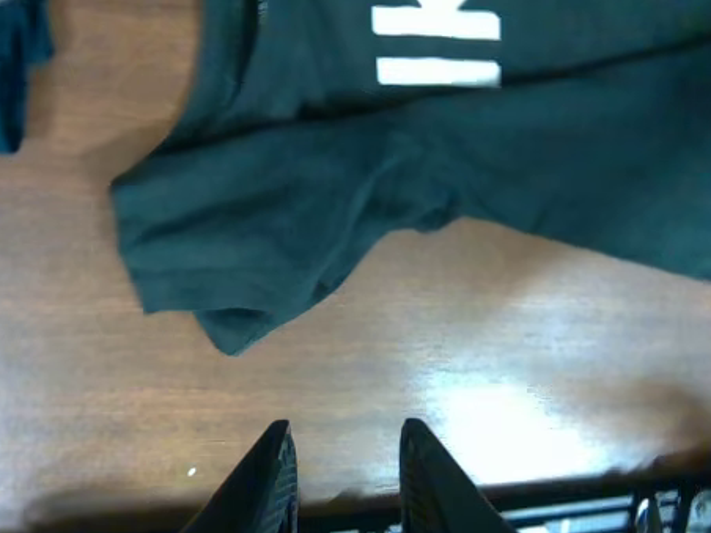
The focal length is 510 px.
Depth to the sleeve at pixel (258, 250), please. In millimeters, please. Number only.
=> 279
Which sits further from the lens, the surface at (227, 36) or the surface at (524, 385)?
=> surface at (524, 385)
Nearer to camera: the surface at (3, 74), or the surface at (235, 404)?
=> surface at (3, 74)
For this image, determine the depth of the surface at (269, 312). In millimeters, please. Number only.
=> 288
